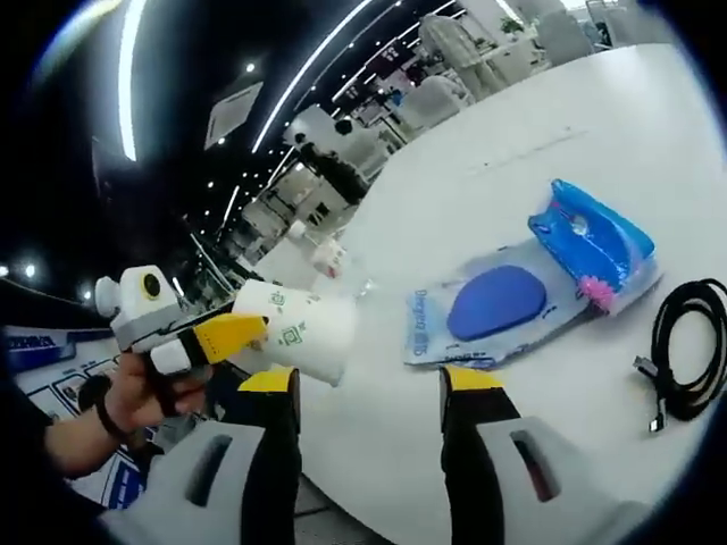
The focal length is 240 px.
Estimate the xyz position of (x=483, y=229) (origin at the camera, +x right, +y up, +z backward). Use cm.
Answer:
(16.3, 5.5, -30.9)

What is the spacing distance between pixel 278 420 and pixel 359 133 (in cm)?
310.3

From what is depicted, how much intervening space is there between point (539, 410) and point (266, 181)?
5406 millimetres

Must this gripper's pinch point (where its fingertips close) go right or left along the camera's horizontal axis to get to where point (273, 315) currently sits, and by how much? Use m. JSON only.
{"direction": "left", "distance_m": 0.070}

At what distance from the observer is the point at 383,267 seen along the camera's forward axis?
0.45m

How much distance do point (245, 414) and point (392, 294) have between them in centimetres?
32.4

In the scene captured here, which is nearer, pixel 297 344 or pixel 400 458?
pixel 297 344

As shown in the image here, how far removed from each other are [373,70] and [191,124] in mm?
2374

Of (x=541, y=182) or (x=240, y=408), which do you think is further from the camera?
(x=541, y=182)

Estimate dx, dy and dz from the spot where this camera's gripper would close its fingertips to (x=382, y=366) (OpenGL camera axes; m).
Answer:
(0.007, -0.070, -0.163)

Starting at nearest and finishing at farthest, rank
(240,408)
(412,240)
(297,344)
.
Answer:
(240,408)
(297,344)
(412,240)

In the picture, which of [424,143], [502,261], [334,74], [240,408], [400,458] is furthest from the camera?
[334,74]

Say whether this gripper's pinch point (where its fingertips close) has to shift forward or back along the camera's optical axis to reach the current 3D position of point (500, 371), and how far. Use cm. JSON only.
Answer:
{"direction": "forward", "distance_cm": 4.8}

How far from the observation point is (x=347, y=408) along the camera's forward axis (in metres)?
0.28

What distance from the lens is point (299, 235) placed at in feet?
1.24

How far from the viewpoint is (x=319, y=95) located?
4.47 meters

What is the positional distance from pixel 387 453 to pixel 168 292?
272 millimetres

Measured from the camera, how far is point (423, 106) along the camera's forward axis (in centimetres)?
183.3

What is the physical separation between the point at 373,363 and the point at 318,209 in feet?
16.36

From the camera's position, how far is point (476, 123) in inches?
22.99

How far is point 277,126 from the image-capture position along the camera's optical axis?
455.6 centimetres

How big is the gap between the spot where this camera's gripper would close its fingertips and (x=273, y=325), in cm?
7.4

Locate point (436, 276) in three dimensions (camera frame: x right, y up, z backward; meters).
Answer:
(0.096, -0.011, -0.326)

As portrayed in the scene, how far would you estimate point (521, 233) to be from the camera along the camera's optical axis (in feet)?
0.82

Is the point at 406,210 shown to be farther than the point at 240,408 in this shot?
Yes

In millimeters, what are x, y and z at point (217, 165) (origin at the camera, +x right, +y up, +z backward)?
(-2784, 1921, -3519)

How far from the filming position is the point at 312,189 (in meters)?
4.77
